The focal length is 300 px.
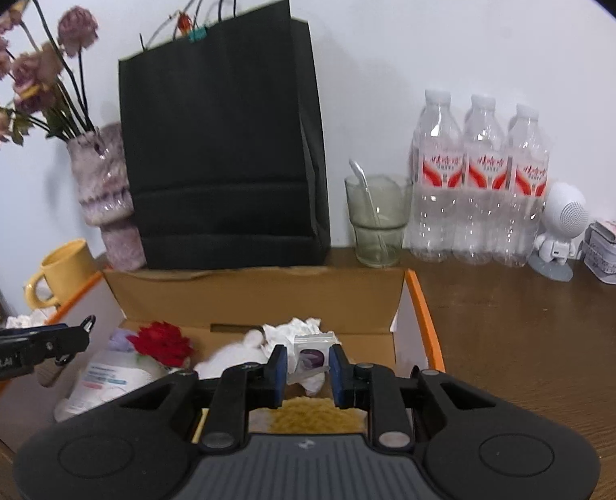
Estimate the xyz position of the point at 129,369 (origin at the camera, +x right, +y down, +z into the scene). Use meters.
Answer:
(-0.135, 0.087, 0.183)

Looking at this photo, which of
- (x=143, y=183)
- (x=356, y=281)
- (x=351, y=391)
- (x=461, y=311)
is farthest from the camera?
(x=143, y=183)

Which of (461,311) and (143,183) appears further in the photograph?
(143,183)

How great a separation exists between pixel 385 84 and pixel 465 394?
0.382m

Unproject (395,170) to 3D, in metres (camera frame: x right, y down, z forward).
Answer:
(0.121, -0.113, 0.398)

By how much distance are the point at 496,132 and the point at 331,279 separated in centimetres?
28.6

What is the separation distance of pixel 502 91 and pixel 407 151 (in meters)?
0.173

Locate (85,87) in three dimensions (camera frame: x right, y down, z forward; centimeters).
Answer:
(-43.8, -34.1, 40.5)

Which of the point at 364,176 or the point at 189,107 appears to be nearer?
the point at 189,107

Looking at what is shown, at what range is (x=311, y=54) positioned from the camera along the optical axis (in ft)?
1.052

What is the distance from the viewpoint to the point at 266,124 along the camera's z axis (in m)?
0.285

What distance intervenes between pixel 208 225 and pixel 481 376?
34.1cm

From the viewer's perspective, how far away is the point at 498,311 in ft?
0.918

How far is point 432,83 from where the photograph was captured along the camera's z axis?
32.7 centimetres

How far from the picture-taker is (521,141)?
0.295 meters

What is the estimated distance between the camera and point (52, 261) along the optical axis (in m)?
0.371

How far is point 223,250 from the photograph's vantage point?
1.203 feet

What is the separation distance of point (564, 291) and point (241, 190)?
44.0 cm

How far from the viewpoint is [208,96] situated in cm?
29.0

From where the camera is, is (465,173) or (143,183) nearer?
(465,173)

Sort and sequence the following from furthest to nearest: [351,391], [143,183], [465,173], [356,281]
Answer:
1. [143,183]
2. [465,173]
3. [356,281]
4. [351,391]

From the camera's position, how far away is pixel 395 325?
0.851 feet

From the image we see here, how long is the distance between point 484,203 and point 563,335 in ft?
0.627
